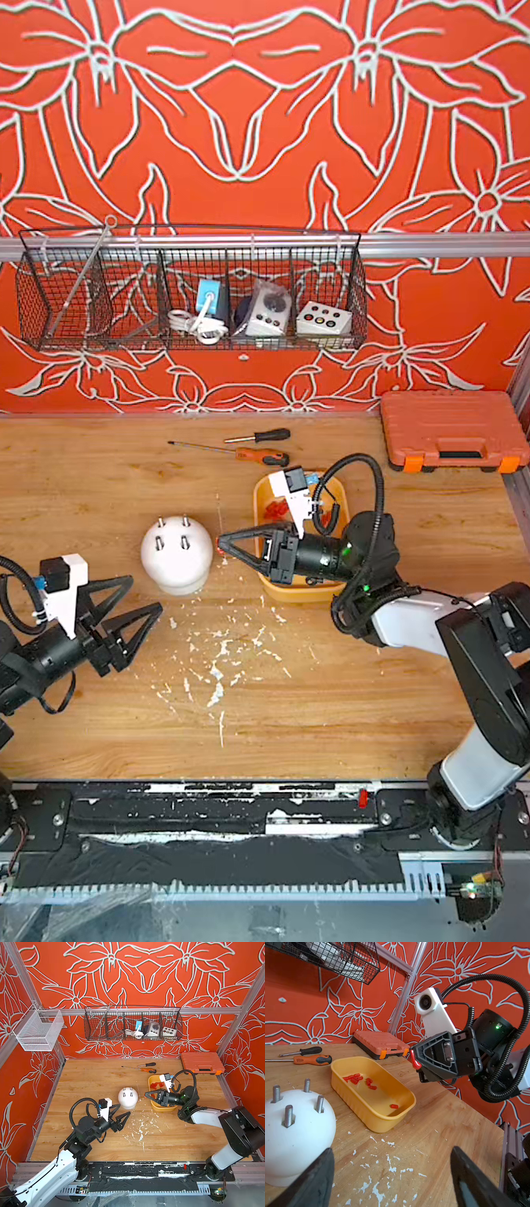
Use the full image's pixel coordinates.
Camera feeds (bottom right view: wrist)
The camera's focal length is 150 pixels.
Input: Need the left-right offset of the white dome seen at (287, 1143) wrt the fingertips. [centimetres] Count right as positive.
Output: -12.8
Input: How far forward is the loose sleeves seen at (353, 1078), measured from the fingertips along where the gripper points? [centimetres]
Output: 36.4
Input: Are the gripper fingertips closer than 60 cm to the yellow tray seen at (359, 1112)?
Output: Yes
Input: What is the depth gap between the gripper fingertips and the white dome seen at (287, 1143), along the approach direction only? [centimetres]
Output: 6.3
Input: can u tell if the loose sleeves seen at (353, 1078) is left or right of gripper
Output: left
